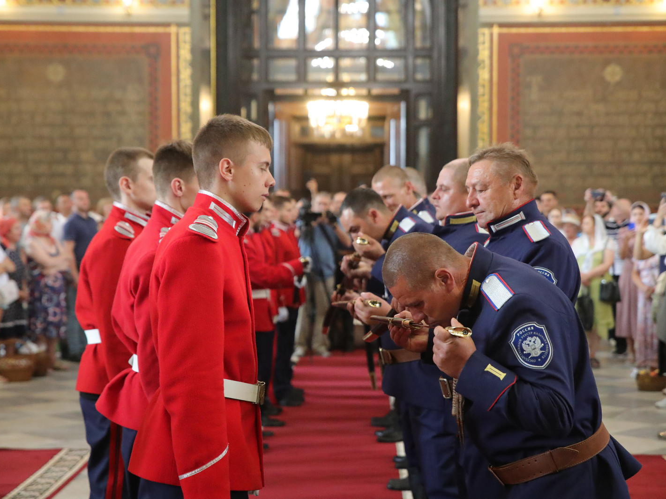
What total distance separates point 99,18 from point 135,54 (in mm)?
799

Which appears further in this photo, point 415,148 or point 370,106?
point 370,106

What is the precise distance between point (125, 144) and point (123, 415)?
10026 millimetres

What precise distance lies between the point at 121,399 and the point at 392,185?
8.27 feet

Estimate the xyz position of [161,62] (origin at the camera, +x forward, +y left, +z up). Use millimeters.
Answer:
(11681, 2768, 3031)

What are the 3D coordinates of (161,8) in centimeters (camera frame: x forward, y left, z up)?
(1166, 277, 390)

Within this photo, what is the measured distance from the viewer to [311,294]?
849cm

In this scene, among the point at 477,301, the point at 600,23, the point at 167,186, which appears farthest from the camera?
the point at 600,23

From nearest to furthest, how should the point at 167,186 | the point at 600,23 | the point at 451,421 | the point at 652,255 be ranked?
the point at 167,186
the point at 451,421
the point at 652,255
the point at 600,23

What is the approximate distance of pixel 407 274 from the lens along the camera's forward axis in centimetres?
180

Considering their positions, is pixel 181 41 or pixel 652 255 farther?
pixel 181 41

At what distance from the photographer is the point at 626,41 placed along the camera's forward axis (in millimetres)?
11454

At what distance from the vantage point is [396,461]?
454cm

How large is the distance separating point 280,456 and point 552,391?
3.35 meters

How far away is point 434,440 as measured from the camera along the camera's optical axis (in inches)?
130

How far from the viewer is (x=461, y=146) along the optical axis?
39.1ft

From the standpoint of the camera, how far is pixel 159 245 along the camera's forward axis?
6.59ft

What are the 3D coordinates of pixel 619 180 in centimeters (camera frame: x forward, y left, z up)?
(1156, -466, 112)

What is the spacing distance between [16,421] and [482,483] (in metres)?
4.77

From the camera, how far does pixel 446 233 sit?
3.49m

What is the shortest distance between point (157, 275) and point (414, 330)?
0.77m

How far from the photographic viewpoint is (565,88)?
38.1 ft
